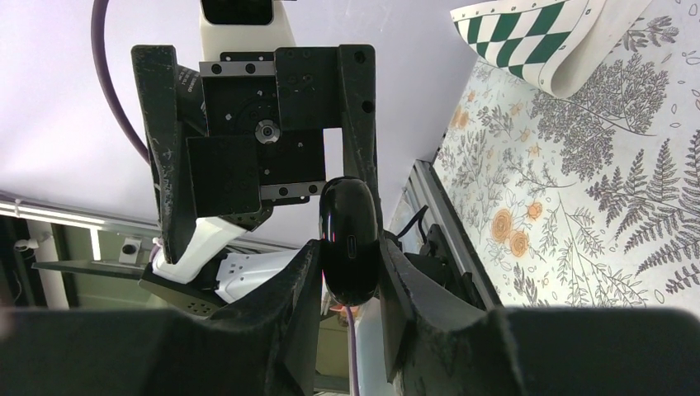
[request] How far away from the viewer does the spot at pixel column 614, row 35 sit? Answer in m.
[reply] 0.304m
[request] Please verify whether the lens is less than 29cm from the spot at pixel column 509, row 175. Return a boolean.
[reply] false
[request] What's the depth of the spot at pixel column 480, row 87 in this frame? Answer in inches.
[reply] 20.9in
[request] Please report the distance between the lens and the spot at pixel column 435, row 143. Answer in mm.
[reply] 742mm
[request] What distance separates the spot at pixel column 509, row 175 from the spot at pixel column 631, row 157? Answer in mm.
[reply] 151mm
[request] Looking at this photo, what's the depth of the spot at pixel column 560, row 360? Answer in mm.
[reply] 30mm
